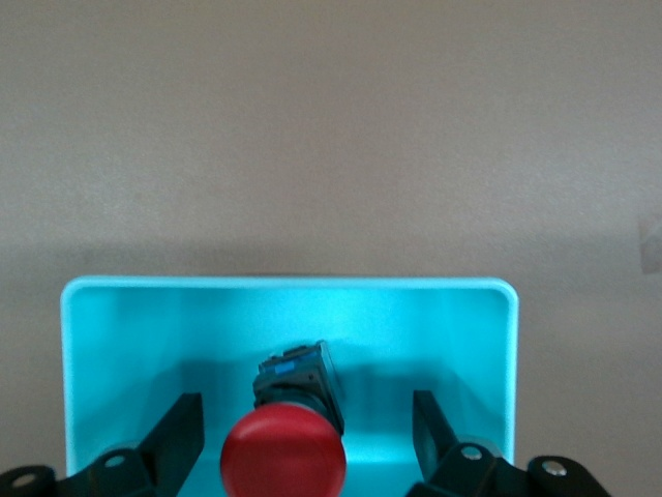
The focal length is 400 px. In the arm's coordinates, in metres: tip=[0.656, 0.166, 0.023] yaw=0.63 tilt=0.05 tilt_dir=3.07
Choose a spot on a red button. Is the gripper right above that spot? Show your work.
Red button: pixel (282, 466)
Spot straight below the gripper: (309, 404)
Gap right in the picture ≈ -0.003 m
Gap up in the picture ≈ -0.001 m
Picture right, in the arm's axes = (cos(yaw), sin(yaw)) = (cos(0.63), sin(0.63)) = (0.808, 0.589)
Picture up, in the arm's axes = (-sin(yaw), cos(yaw)) = (-0.589, 0.808)
Move = gap right * picture right + gap up * picture up = -0.003 * (0.808, 0.589) + (-0.001) * (-0.589, 0.808) = (-0.002, -0.003) m
Target = tip + move = (0.656, 0.166) + (-0.002, -0.003) = (0.654, 0.163) m
Distance to move = sqrt((-0.002)^2 + (-0.003)^2) = 0.004 m
Lined up (within 0.02 m)? 0.004 < 0.02, so yes
